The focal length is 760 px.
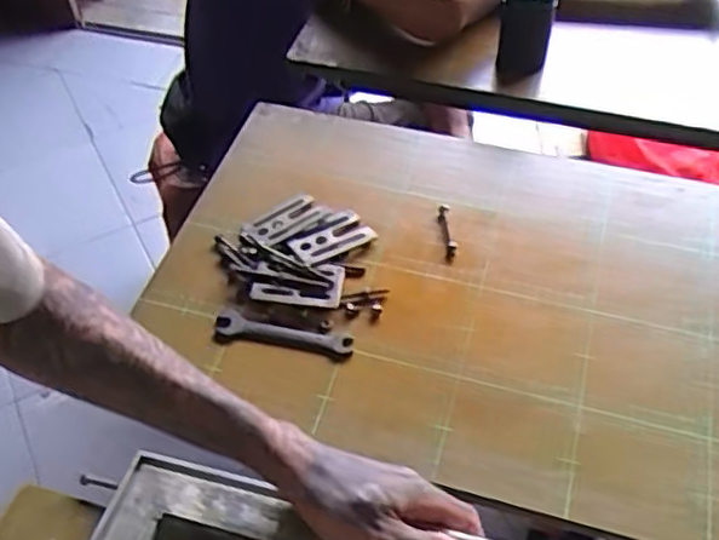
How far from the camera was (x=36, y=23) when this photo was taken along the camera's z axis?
221.2 cm

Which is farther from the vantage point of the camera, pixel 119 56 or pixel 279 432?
pixel 119 56

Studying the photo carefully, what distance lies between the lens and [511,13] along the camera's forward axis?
851 mm

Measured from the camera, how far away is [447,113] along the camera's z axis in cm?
129.2

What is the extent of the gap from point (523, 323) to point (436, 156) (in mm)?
243

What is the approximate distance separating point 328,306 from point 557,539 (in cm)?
27.0

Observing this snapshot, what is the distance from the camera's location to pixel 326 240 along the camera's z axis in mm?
728

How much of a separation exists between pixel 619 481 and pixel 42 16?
2151 mm

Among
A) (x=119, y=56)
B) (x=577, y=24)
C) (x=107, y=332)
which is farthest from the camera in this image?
(x=119, y=56)

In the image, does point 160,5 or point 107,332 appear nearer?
point 107,332

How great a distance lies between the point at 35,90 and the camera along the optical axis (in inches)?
84.44

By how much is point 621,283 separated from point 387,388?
0.244m

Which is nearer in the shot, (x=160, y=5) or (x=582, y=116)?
(x=582, y=116)

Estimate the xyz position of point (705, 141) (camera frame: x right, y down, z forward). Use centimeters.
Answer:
(38.9, -14.5, 85.5)

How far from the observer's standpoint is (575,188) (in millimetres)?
793

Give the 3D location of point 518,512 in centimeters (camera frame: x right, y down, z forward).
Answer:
(11.9, 18.2, 57.0)

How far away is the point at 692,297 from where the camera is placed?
0.691m

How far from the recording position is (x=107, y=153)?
204.5 cm

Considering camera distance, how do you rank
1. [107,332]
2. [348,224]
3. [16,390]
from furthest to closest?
[348,224], [16,390], [107,332]

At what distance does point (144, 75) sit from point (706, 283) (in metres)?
1.862

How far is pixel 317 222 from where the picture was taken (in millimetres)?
745

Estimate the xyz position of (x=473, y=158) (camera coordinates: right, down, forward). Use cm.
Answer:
(12.6, -12.3, 83.5)

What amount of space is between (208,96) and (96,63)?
1117 mm
